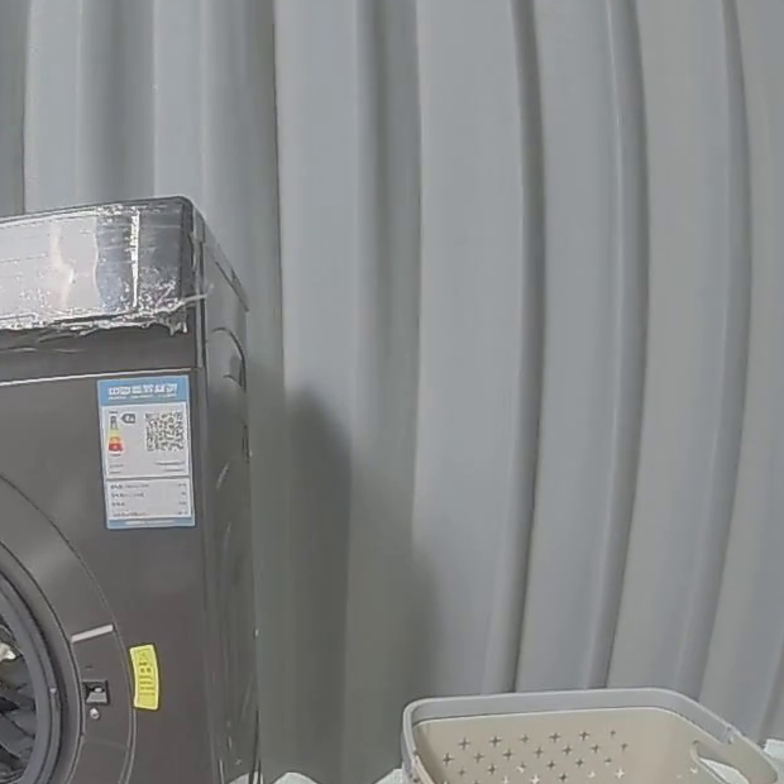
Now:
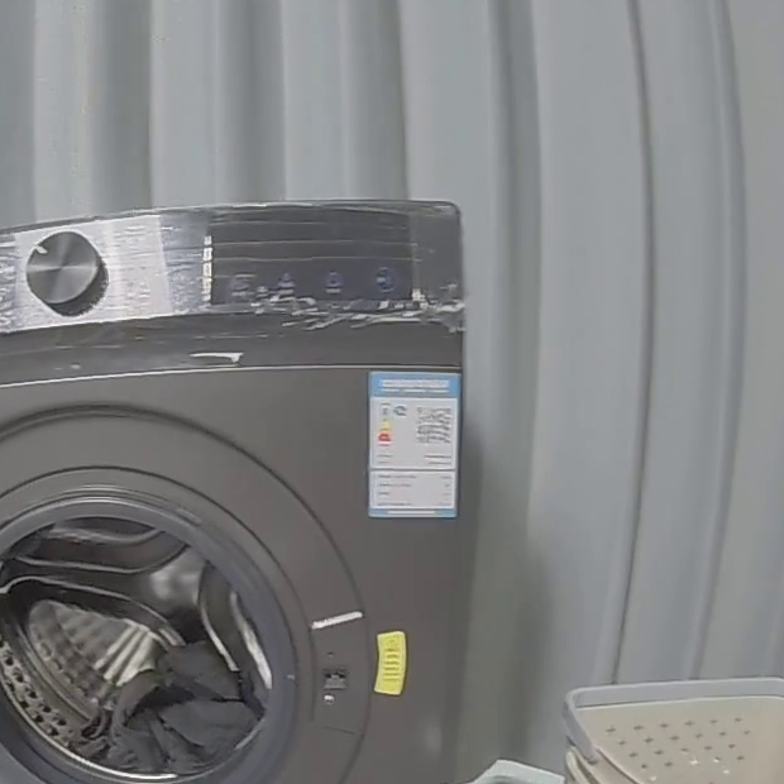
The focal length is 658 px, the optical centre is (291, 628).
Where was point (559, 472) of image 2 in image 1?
[441, 472]
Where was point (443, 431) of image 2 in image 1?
[175, 437]
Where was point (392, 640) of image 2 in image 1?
[143, 654]
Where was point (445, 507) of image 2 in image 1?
[183, 516]
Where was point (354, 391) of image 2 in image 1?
[84, 402]
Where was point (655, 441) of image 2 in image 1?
[545, 438]
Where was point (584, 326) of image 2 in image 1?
[464, 320]
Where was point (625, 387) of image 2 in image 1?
[508, 382]
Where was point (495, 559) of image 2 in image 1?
[371, 567]
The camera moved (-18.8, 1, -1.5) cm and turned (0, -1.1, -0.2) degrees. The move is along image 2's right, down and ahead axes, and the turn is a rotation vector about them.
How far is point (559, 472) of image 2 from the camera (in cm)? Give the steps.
In image 1: (441, 472)
Lens distortion: too large to triangulate
Depth by eye ≈ 104.7 cm
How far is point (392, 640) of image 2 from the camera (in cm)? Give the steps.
In image 1: (143, 654)
Lens distortion: small
Corrected for the turn = (143, 654) rotated by (0, 1.1, 0.2) degrees = (156, 653)
Parallax in x = 156 - 392 = -236 px
Pixels from centre = 156 - 291 = -135 px
Depth = (focal length · move right - pixels from centre · move ahead) / parallax = (658 · (-18.8) - (-135) · (-1.5)) / (-236) = (-12370.4 - 202.5) / (-236) = -12572.9 / (-236) = 53.3 cm
